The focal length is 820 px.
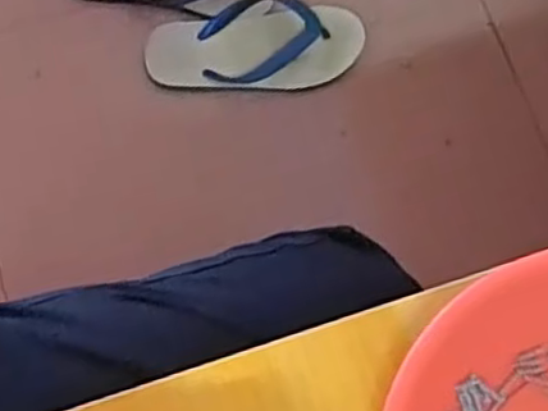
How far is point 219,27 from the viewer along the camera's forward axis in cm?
88.2

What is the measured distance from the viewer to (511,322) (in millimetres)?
349

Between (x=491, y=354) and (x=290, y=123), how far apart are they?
592 millimetres

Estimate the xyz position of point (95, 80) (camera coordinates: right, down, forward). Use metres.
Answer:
(-0.197, -0.138, 0.887)

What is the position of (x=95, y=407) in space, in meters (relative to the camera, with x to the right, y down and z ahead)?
(-0.074, 0.084, 0.339)

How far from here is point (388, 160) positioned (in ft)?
3.065

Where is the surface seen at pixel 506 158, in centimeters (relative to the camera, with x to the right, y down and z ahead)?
(25.1, -5.3, 92.4)

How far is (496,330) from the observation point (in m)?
0.348

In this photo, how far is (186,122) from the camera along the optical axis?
91.2cm

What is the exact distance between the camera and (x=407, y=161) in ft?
3.069

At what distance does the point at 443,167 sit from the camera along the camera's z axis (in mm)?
934

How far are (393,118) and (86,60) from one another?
1.127 ft

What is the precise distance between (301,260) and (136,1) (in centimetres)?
47.7

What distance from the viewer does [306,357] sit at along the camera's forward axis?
0.352 m

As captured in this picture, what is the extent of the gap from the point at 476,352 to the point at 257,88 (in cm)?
58.3

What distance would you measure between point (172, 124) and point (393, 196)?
0.263 m

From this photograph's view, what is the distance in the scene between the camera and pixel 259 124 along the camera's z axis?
0.917m
